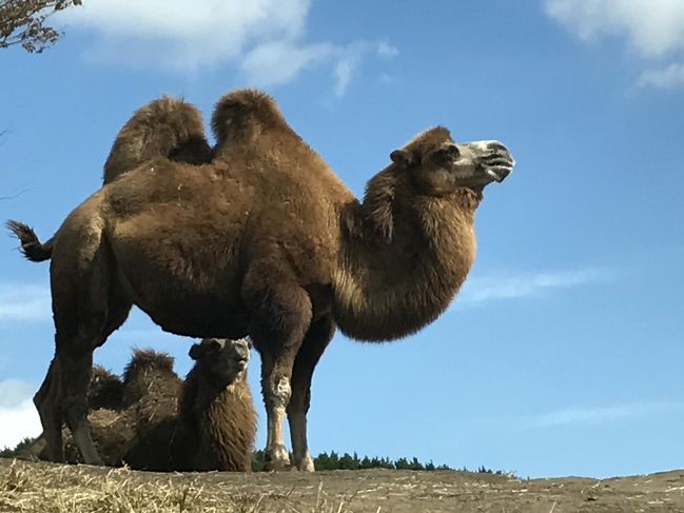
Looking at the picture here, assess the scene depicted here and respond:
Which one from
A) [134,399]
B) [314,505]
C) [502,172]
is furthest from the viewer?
[134,399]

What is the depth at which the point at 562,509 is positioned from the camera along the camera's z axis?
655 cm

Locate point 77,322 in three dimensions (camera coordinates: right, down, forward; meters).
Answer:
(-1.92, 0.48, 9.76)

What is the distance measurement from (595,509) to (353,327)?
10.4ft

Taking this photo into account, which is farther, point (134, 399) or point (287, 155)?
point (134, 399)

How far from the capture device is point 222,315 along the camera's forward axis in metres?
9.37

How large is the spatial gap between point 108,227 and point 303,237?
153cm

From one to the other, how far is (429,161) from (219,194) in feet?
4.91

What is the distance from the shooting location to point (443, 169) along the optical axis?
31.2 feet

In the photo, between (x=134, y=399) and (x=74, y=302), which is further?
(x=134, y=399)

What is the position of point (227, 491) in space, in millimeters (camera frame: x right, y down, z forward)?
(-580, 1186, 6793)

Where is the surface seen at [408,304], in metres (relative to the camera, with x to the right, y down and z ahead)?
(0.46, 0.34, 9.37)

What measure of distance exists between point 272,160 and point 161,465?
3.28 m

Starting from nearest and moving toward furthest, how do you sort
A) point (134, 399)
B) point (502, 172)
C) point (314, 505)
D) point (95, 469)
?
point (314, 505) → point (95, 469) → point (502, 172) → point (134, 399)

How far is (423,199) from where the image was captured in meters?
9.50

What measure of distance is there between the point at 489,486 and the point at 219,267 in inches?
107

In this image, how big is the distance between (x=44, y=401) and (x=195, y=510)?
4386 millimetres

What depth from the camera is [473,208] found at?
9641 millimetres

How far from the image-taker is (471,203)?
9.61 m

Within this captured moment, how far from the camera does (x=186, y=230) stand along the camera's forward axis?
9.35 metres

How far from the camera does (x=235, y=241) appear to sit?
9.27 m

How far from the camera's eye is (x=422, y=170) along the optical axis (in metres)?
9.55
